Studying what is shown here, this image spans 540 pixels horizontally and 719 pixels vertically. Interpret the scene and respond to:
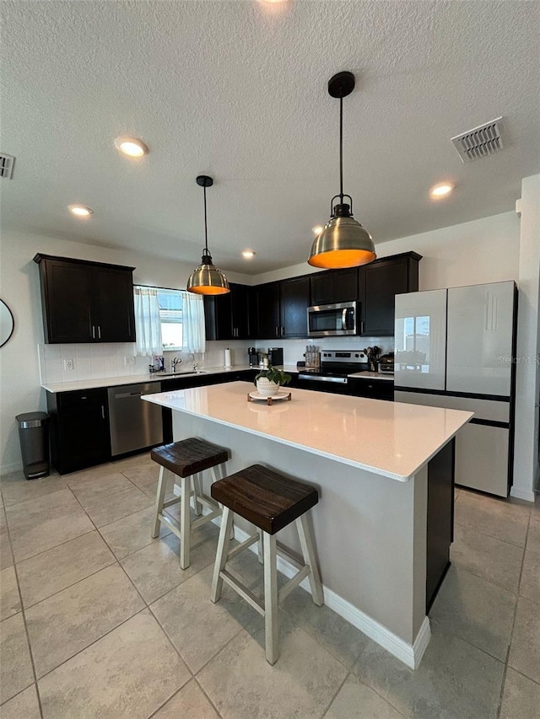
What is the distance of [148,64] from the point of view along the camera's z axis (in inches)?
50.5

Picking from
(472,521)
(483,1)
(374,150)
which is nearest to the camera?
(483,1)

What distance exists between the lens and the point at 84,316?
3436mm

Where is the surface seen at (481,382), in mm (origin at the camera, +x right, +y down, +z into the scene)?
(1846, 199, 2578)

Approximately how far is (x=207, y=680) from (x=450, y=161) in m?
3.17

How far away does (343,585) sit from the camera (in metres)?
1.50

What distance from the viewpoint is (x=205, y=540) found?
2.12m

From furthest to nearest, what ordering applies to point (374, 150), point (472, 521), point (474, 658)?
point (472, 521) → point (374, 150) → point (474, 658)

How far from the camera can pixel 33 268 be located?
3.32m

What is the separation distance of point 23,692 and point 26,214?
3.39 meters

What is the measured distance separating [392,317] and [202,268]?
2.33m

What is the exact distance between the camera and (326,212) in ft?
9.29

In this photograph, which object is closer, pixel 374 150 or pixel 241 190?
pixel 374 150

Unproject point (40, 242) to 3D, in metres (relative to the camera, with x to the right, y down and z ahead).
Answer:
(-2.59, -1.32, 3.33)

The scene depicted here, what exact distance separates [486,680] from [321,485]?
96 cm

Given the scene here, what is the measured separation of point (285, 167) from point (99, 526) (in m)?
3.01

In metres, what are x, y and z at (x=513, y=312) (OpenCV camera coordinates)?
(1.98, -0.39, 2.41)

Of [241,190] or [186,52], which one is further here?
[241,190]

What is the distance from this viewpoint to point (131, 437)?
11.7 ft

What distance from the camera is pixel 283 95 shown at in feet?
4.74

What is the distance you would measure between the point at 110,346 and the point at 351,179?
11.2 feet

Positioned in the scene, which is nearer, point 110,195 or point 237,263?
point 110,195

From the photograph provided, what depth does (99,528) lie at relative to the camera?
2.26m
